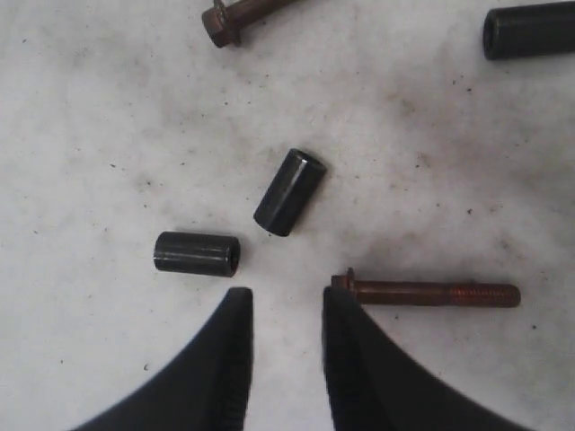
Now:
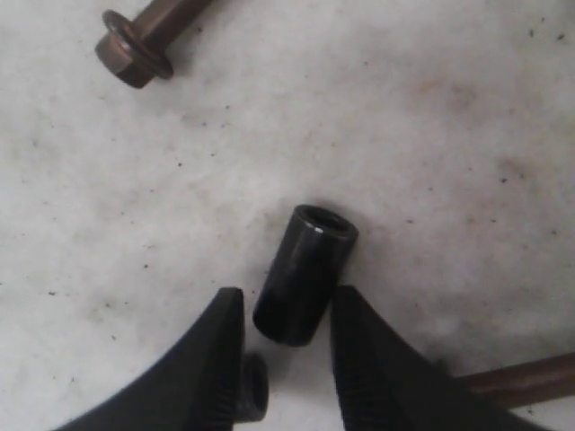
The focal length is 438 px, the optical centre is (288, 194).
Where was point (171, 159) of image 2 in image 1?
[221, 98]
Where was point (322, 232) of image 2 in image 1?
[306, 162]
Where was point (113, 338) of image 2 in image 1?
[145, 206]
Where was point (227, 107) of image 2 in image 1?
[267, 75]
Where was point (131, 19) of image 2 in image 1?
[226, 5]
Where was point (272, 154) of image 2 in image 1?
[286, 112]
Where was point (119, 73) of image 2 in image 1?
[212, 34]
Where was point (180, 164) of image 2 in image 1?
[226, 103]
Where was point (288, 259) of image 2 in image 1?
[278, 176]
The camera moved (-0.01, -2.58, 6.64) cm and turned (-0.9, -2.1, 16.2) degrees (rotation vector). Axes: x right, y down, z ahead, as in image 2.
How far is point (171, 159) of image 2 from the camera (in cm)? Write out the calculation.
Same point in image 1: (221, 98)
Lens distortion: small
With the camera's turn undone = (221, 98) rotated by (0.9, 2.1, -16.2) degrees = (212, 112)
Disparity in y = 112 - 159 = -47 px
Pixels from centre = 112 - 194 = -82 px
Depth = (focal length · move down - pixels from centre · move ahead) / disparity = (438 · (-2.58) - (-82) · 6.64) / (-47) = (-1130.04 - (-544.48)) / (-47) = -585.56 / (-47) = 12.5 cm
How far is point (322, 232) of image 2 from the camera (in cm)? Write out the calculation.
Same point in image 1: (306, 162)
Lens distortion: small
With the camera's turn undone = (306, 162) rotated by (0.9, 2.1, -16.2) degrees = (311, 149)
Disparity in y = 149 - 232 = -83 px
Pixels from centre = 149 - 194 = -45 px
Depth = (focal length · move down - pixels from centre · move ahead) / disparity = (438 · (-2.58) - (-45) · 6.64) / (-83) = (-1130.04 - (-298.8)) / (-83) = -831.24 / (-83) = 10.0 cm
